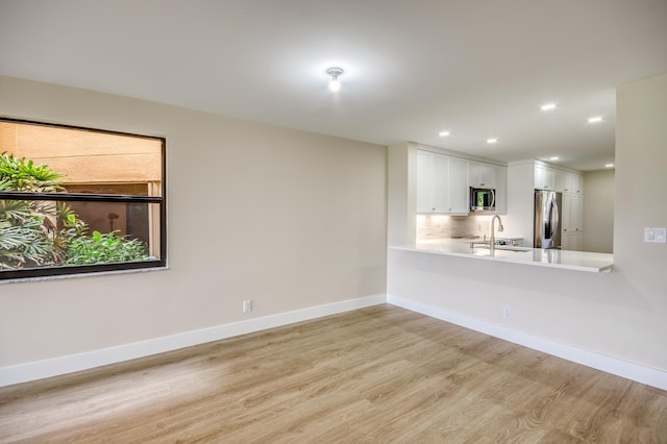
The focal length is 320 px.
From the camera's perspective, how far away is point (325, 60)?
2.26 meters

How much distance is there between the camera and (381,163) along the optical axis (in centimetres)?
492

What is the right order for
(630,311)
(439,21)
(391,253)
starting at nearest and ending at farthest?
(439,21), (630,311), (391,253)

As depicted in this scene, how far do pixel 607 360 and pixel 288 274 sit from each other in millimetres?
3251

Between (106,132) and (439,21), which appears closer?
(439,21)

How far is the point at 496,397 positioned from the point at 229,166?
129 inches

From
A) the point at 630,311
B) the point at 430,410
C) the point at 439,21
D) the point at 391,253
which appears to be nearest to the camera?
the point at 439,21

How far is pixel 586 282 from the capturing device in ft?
9.76

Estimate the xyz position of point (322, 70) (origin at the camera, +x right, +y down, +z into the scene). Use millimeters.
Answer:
(-81, -1124, 2395)

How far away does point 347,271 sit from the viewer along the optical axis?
4594 millimetres

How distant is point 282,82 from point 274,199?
157cm

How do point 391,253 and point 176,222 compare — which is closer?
point 176,222

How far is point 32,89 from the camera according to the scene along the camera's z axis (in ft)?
8.55

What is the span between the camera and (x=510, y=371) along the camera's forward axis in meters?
2.84

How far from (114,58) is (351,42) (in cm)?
167

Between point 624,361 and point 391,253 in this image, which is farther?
point 391,253

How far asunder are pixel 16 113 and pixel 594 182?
376 inches

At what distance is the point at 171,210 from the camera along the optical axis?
3.23m

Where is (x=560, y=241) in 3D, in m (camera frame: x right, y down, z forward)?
(4.54, 0.39, 6.48)

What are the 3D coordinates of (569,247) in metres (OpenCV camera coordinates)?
(5.00, 0.54, 6.84)

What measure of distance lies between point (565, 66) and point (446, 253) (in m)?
2.07

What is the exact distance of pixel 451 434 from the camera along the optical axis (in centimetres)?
203

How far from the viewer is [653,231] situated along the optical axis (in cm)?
254
